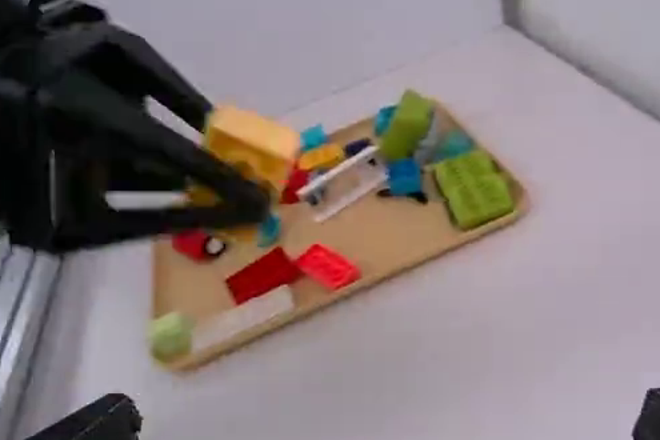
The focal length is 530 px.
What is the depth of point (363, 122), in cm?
66.9
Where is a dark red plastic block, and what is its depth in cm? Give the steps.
Pixel: (262, 275)
Edge pixels: (232, 296), (291, 260)
Apparent size = √((291 − 232)² + (296 − 260)²) = 69 px
Real size ≈ 6.4 cm
Distance = focal length × real size ÷ apparent size = 530 × 6.4 ÷ 69 = 49.2 cm
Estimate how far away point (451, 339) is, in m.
0.41
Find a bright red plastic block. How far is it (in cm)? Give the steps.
Pixel: (326, 267)
Edge pixels: (317, 283), (338, 252)
Apparent size = √((338 − 317)² + (283 − 252)²) = 37 px
Real size ≈ 3.6 cm
Distance = focal length × real size ÷ apparent size = 530 × 3.6 ÷ 37 = 51.6 cm
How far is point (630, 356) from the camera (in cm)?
36.3
